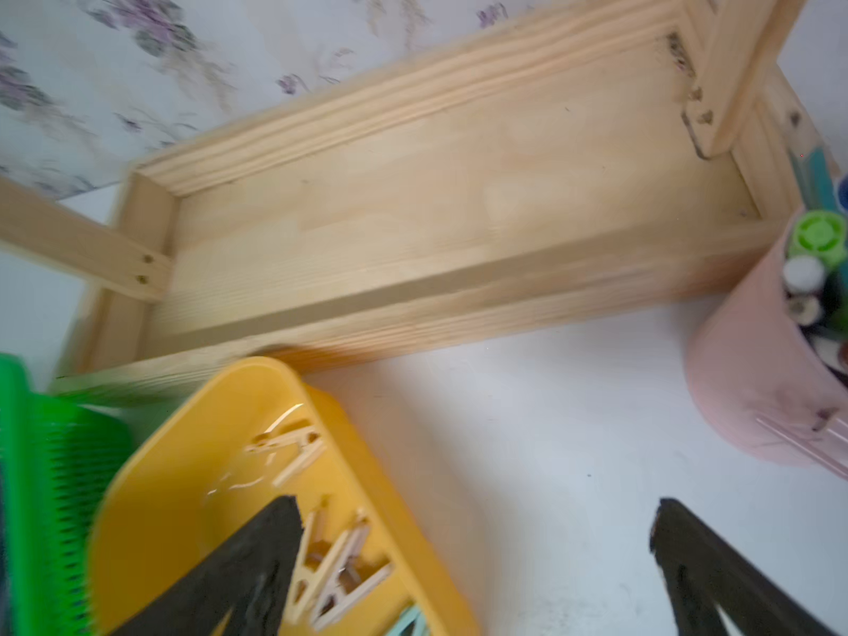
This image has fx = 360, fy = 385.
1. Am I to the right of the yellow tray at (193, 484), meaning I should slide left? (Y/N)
Y
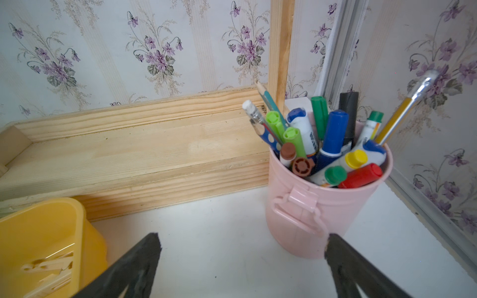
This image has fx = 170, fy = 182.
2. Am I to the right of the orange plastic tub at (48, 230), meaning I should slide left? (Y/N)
Y
